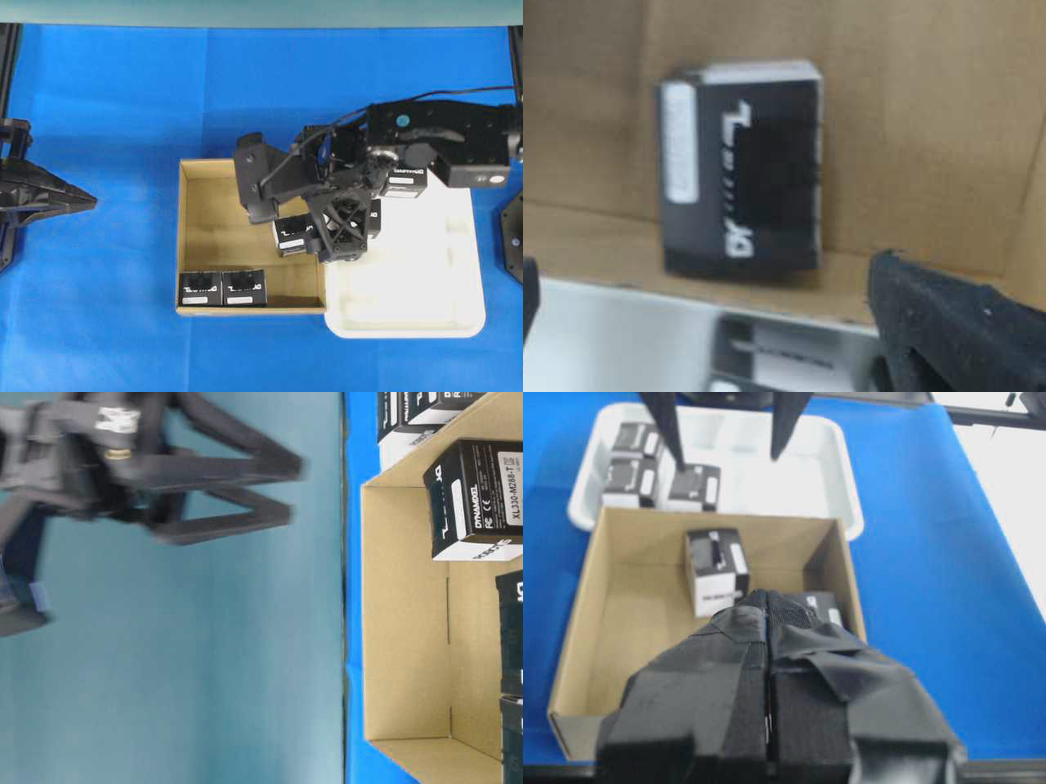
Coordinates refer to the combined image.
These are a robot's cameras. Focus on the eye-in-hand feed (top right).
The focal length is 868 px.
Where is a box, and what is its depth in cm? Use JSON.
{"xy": [741, 171], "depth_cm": 24.8}
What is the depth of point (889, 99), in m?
0.291
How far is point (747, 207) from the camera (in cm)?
25.1
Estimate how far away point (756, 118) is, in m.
0.244
